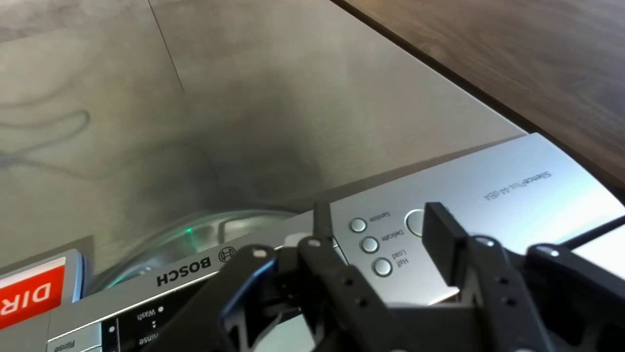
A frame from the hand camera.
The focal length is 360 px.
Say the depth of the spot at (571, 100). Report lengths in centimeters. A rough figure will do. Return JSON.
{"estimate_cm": 35}
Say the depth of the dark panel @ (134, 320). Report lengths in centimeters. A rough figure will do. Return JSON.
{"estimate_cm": 22}
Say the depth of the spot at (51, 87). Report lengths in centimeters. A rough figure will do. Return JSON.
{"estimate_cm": 47}
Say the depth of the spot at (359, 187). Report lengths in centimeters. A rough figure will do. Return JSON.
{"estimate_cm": 29}
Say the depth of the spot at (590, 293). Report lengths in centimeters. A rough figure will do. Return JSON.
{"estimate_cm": 10}
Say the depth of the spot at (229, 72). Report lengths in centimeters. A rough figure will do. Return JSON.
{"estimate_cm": 46}
